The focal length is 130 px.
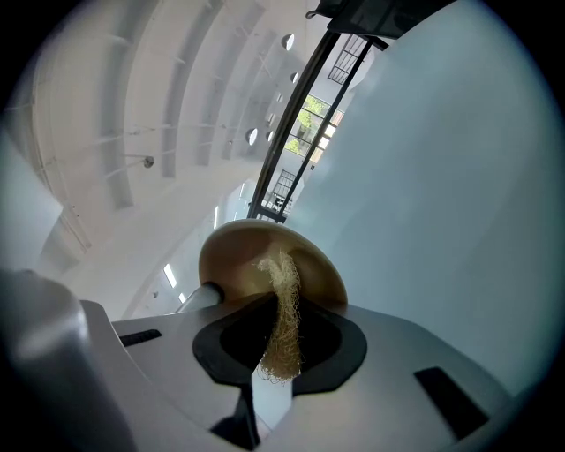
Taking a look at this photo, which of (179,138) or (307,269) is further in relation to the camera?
(179,138)

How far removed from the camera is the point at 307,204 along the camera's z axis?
19.97 inches

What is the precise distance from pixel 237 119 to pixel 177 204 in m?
3.631

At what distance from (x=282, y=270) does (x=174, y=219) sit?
3.728m

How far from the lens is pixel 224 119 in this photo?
3.426 m

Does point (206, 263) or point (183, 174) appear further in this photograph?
point (183, 174)

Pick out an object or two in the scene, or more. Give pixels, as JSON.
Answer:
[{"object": "bowl", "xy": [239, 257]}]

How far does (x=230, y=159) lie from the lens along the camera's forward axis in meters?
4.982

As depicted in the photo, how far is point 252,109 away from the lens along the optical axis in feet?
13.381

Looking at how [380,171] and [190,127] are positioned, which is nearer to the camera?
[380,171]

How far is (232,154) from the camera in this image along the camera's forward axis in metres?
4.885

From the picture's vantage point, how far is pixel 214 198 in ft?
12.837

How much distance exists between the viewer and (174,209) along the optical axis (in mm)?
2741

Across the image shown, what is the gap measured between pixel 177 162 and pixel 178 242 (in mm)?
2114

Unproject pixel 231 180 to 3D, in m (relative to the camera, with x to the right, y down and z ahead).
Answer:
(-1.979, -1.787, 4.714)

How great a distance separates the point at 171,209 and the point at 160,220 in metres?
0.395

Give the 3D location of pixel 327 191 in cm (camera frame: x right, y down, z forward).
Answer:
(12.4, -10.5, 36.7)

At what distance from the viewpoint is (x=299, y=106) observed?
1.898ft
